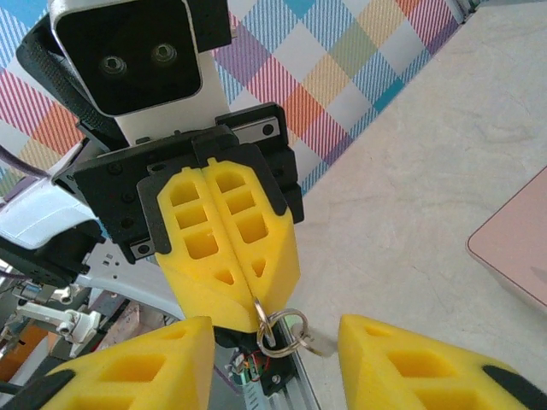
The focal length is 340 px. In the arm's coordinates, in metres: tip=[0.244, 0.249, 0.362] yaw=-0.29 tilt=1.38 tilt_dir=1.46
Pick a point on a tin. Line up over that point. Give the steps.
Tin: at (517, 248)
Going straight down, the gripper lands: below the image
Gap right in the image ≈ 0.067 m
Gap up in the image ≈ 0.161 m
Image right, in the arm's axes = (cos(yaw), sin(yaw)) = (cos(-0.29), sin(-0.29)) = (0.958, -0.286)
Image up, in the arm's axes = (-sin(yaw), cos(yaw)) = (0.286, 0.958)
Move = gap right × image right + gap up × image up = 0.067 × (0.958, -0.286) + 0.161 × (0.286, 0.958) = (0.110, 0.135) m
New position = tip + move = (0.244, 0.249) + (0.110, 0.135) = (0.354, 0.384) m
Distance to move = √(0.110² + 0.135²) = 0.174 m
Lined up before the move (within 0.02 m)? 0.174 ≥ 0.02, so no
